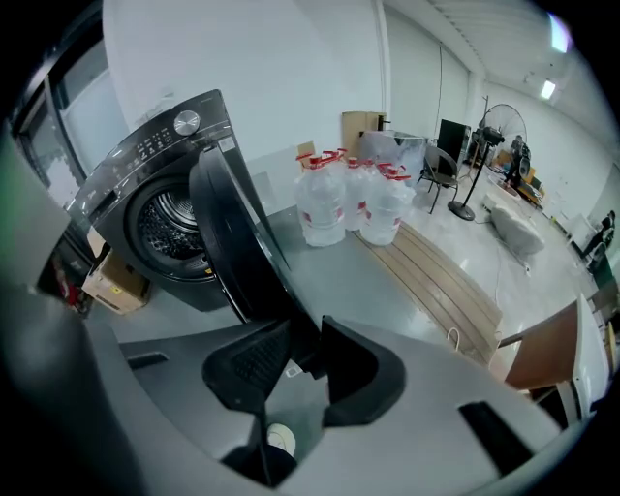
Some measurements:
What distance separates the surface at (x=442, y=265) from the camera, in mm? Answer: 803 millimeters
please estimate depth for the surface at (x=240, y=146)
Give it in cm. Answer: 98.3 centimeters
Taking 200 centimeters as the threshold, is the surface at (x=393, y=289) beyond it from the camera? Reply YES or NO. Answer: NO
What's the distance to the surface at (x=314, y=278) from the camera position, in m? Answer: 0.783 meters
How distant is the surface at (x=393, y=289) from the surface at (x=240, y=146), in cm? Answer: 146.1 centimeters
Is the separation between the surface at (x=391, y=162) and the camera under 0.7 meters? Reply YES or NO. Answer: NO
